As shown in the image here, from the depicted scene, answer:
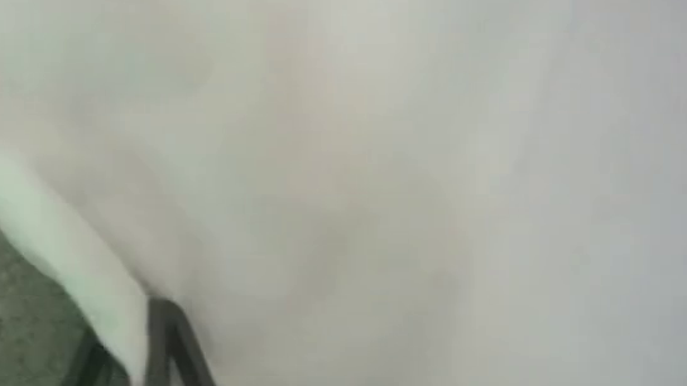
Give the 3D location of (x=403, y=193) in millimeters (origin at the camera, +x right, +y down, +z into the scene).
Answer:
(11, 0, 131)

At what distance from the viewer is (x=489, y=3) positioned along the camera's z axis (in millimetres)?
146

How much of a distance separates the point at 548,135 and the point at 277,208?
0.06 m

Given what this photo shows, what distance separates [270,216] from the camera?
0.12 metres

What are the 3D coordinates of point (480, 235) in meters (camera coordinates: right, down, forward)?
(0.026, 0.009, 0.137)

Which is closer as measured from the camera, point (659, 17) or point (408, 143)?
point (408, 143)

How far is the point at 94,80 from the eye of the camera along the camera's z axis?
0.10 metres

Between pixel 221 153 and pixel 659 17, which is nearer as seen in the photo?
pixel 221 153

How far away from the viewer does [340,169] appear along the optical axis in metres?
0.12

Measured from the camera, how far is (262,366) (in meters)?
0.11

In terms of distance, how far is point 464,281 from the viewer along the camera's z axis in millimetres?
134

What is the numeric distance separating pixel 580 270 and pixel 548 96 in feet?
0.12

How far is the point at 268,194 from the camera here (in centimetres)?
11.7

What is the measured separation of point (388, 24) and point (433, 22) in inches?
0.41

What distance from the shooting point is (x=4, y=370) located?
0.09 m

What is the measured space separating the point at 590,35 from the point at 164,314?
114 mm

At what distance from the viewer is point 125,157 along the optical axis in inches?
4.12

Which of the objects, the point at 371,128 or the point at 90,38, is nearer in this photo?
the point at 90,38

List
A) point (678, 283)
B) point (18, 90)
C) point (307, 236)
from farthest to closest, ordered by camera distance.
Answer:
point (678, 283) > point (307, 236) > point (18, 90)

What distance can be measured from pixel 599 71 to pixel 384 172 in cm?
5.8

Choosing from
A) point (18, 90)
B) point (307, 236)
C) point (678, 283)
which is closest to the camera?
point (18, 90)

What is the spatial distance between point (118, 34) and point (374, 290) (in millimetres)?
68

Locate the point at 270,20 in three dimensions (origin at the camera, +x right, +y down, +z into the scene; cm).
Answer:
(-1.4, -3.4, 12.4)
